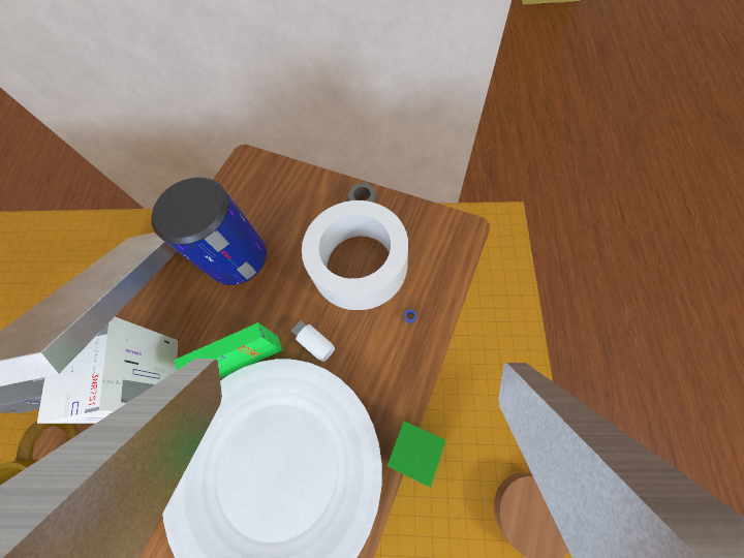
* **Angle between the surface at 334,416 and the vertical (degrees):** 69°
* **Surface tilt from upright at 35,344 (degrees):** 52°
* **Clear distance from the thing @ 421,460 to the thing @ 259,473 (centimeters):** 0.5 cm
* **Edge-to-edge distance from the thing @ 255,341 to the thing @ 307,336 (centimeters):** 1.8 cm
